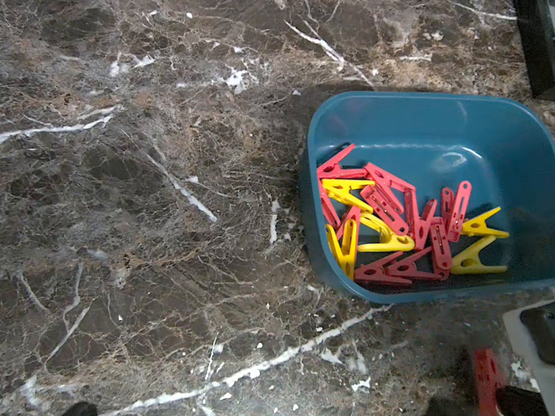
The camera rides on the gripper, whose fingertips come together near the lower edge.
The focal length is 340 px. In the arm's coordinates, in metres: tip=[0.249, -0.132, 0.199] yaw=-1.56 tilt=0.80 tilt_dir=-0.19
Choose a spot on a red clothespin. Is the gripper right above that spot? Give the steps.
Red clothespin: at (487, 384)
Going straight down, the gripper lands at: (212, 365)
Gap right in the picture ≈ 0.239 m
Gap up in the picture ≈ -0.018 m
Picture right, in the arm's axes = (cos(yaw), sin(yaw)) = (cos(-1.56), sin(-1.56)) = (0.011, -1.000)
Picture up, in the arm's axes = (-sin(yaw), cos(yaw)) = (1.000, 0.011)
Move = gap right × picture right + gap up × picture up = 0.239 × (0.011, -1.000) + (-0.018) × (1.000, 0.011) = (-0.015, -0.239) m
Goal = tip + move = (0.249, -0.132) + (-0.015, -0.239) = (0.234, -0.371) m
Length of the move = √((-0.015)² + (-0.239)²) = 0.239 m
Lined up (within 0.02 m)? 0.239 ≥ 0.02, so no
